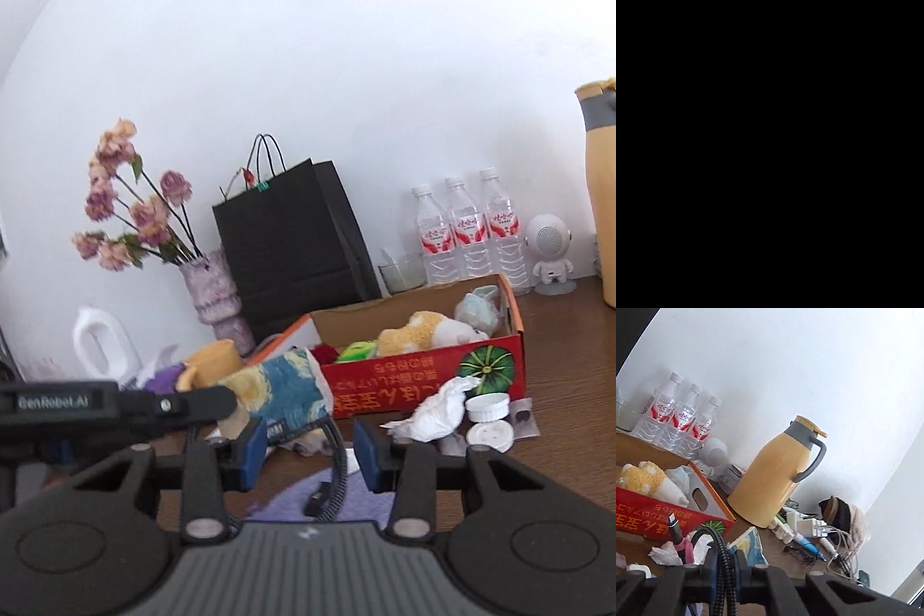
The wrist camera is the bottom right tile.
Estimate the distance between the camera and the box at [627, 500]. 10.7 in
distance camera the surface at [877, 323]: 35.9 in
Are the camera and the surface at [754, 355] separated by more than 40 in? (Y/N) N
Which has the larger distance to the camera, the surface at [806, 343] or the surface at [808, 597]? the surface at [806, 343]
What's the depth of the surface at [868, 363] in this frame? 38.8 in
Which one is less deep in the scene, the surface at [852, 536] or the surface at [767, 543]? the surface at [767, 543]
